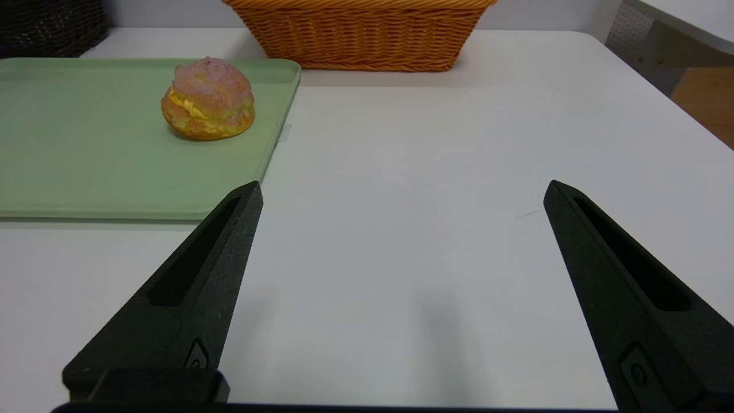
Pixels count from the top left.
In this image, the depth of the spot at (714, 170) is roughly 0.310 metres.
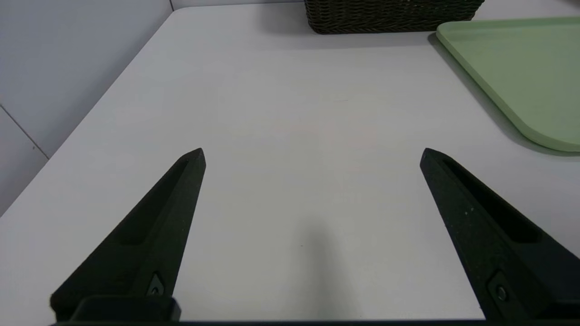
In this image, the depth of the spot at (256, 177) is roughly 0.239 metres.
